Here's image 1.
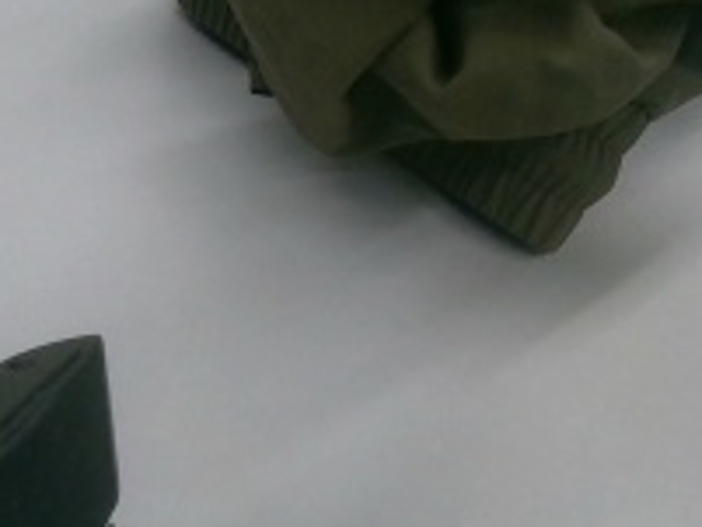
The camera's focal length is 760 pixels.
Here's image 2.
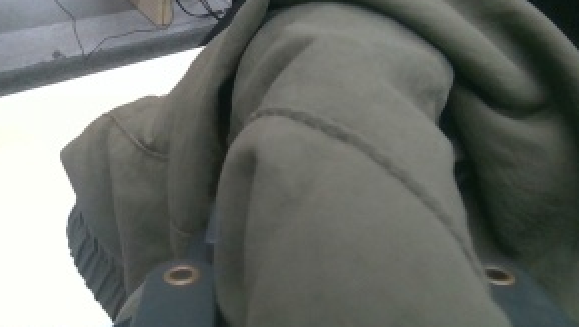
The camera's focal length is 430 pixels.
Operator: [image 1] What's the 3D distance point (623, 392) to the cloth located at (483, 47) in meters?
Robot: Approximately 0.094 meters.
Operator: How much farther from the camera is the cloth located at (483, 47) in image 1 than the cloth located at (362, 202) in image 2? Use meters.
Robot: 0.100 meters.
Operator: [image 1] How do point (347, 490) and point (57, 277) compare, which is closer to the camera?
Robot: Point (347, 490).
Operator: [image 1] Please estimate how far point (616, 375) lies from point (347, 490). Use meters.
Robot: Approximately 0.081 meters.
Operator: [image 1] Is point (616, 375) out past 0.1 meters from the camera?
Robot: Yep.
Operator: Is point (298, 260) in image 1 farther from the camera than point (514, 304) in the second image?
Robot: Yep.
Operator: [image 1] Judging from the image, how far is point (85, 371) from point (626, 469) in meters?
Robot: Approximately 0.136 meters.
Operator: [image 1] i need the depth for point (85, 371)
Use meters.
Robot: Approximately 0.087 meters.
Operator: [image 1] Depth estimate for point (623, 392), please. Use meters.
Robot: Approximately 0.192 meters.
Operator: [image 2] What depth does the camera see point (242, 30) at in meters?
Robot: Approximately 0.109 meters.
